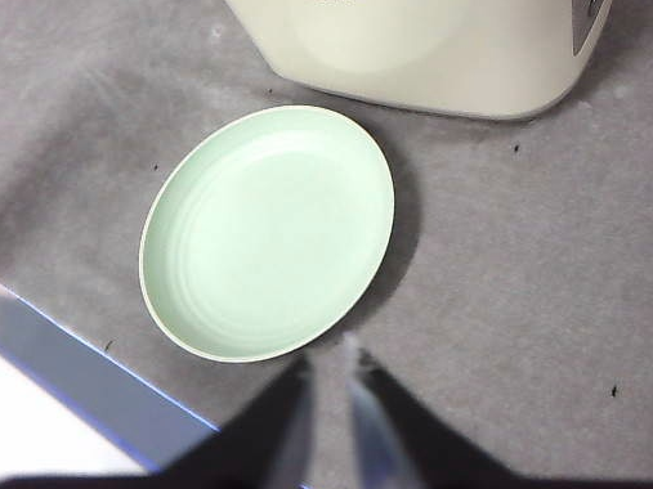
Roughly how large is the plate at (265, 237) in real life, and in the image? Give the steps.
Actual size ≈ 19.8 cm
Opposite edges: (167, 334), (367, 134)
Size in the image = √((367 − 167)² + (334 − 134)²) = 283 px
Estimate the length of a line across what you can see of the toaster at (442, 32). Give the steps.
Actual size ≈ 23.6 cm
Opposite edges: (247, 32), (599, 32)
Size in the image = 599 − 247 = 352 px
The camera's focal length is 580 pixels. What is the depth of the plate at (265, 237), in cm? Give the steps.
Depth = focal length × actual size ÷ size in the image = 580 × 19.8 ÷ 283 = 40.6 cm
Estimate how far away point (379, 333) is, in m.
0.370
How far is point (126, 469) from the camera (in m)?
0.403
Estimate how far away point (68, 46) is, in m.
0.630
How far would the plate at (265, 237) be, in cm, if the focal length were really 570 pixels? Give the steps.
Depth = focal length × actual size ÷ size in the image = 570 × 19.8 ÷ 283 = 39.9 cm
